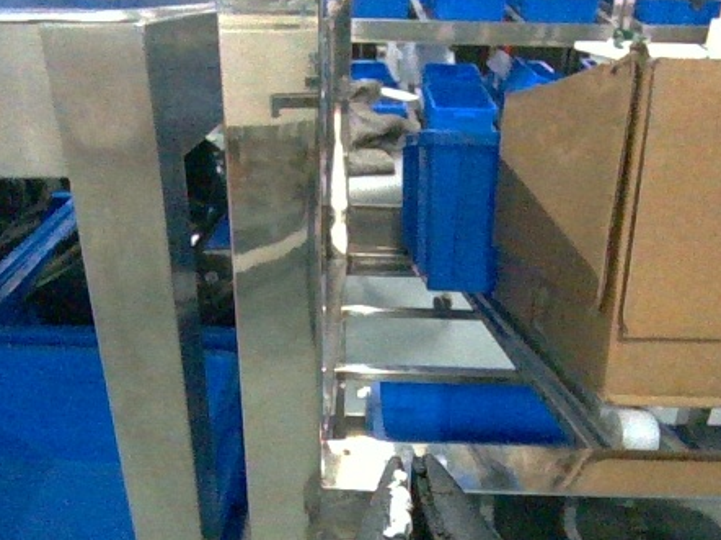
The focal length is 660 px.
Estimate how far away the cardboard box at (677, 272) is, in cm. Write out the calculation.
True span ≈ 19.1 cm
Edges: (674, 405), (682, 61)
Apparent span = √((682 - 674)² + (405 - 61)²) = 344 px
Distance from the camera = focal length · true span / apparent span = 660 · 19.1 / 344 = 36.6 cm
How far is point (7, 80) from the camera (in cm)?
23.9
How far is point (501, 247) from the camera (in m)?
0.674
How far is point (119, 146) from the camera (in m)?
0.247
